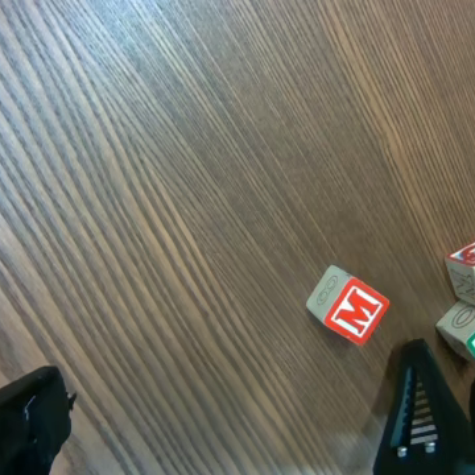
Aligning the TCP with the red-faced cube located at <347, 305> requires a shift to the right.
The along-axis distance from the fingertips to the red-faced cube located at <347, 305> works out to 12 centimetres.
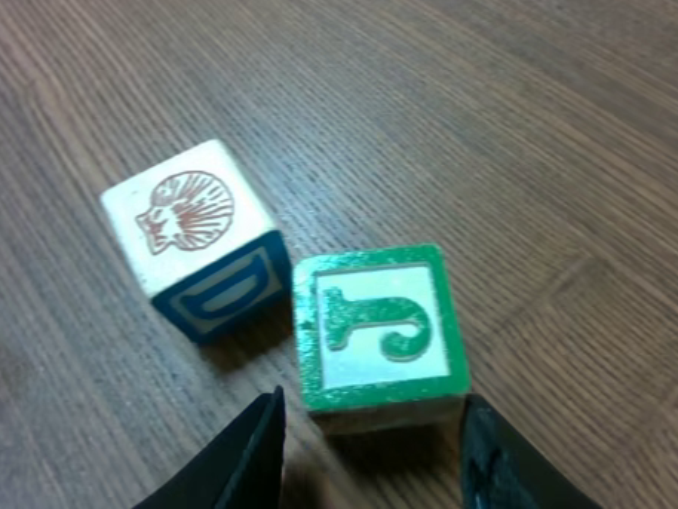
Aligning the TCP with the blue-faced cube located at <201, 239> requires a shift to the left.
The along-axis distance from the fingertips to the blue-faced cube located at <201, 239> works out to 2 centimetres.
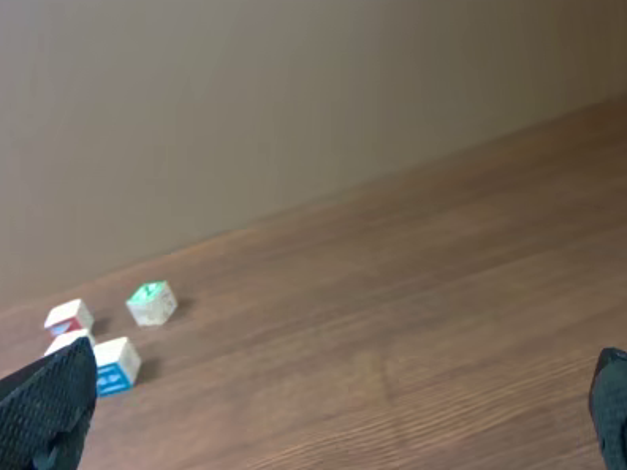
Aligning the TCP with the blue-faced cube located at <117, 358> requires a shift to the left.
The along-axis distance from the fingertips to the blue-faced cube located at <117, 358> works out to 24 centimetres.
